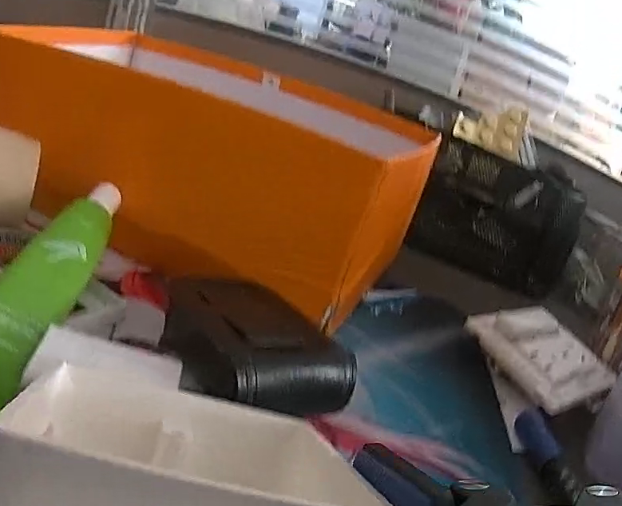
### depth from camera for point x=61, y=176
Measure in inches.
12.6 inches

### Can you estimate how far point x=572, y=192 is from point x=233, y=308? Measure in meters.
0.386 meters

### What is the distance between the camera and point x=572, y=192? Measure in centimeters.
50.2 centimeters

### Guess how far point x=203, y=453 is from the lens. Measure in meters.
0.158 meters

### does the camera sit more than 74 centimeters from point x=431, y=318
nope

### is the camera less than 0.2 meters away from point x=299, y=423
yep

